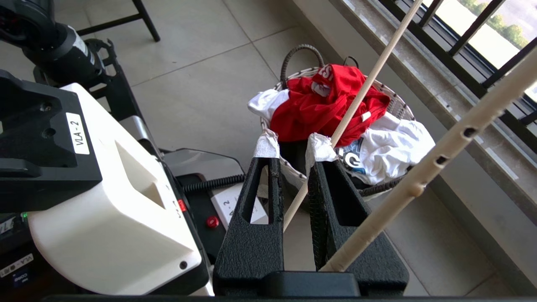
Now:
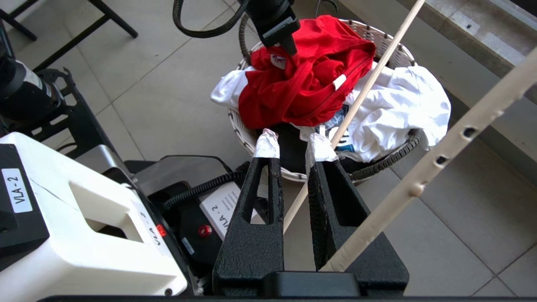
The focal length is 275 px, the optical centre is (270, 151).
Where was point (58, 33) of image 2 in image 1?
[77, 15]
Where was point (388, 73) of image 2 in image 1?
[396, 121]
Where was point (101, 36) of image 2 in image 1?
[122, 32]
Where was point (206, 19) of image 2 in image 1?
[228, 46]
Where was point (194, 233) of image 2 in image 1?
[202, 222]
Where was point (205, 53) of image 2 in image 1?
[222, 73]
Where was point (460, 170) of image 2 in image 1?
[423, 220]
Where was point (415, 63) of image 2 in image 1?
[414, 120]
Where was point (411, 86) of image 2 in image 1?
[412, 134]
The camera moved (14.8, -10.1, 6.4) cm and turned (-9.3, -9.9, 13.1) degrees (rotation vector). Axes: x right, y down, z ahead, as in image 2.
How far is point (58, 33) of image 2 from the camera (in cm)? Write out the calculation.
Match in image 1: (77, 15)
Lens distortion: small
Corrected for the turn = (77, 15) rotated by (9.3, 9.9, -13.1) degrees = (100, 16)
Disparity in x = 100 - 58 = 42 px
Pixels from centre = 100 - 270 = -170 px
Depth = (focal length * move right - pixels from centre * move ahead) / disparity = (275 * 14.8 - (-170) * 6.4) / 42 = (4070 - (-1088)) / 42 = 5158 / 42 = 122.8 cm
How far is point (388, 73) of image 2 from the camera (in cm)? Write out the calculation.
Match in image 1: (396, 121)
Lens distortion: small
Corrected for the turn = (396, 121) rotated by (9.3, 9.9, -13.1) degrees = (448, 31)
Disparity in x = 448 - 388 = 60 px
Pixels from centre = 448 - 270 = 178 px
Depth = (focal length * move right - pixels from centre * move ahead) / disparity = (275 * 14.8 - 178 * 6.4) / 60 = (4070 - 1139.2) / 60 = 2930.8 / 60 = 48.8 cm
